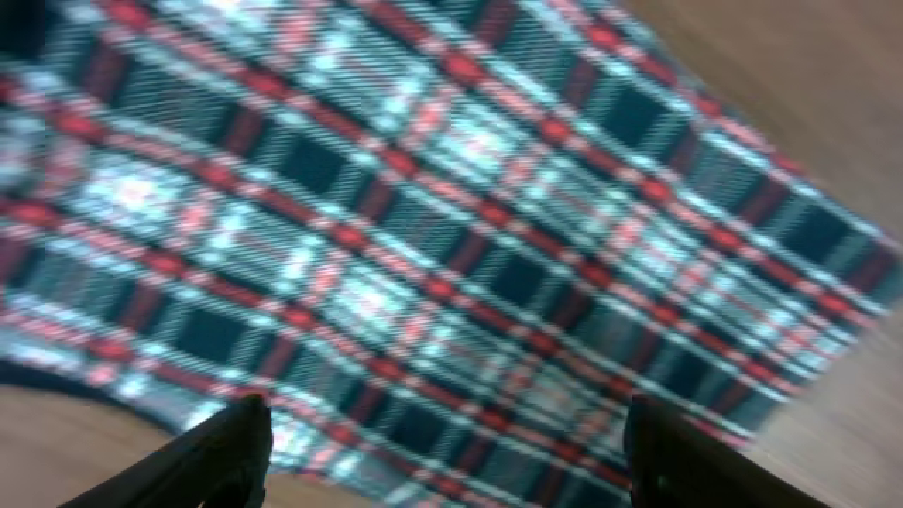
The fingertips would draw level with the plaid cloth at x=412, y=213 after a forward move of 8.4 cm.
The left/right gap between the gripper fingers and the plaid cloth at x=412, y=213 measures 1.4 cm to the left.
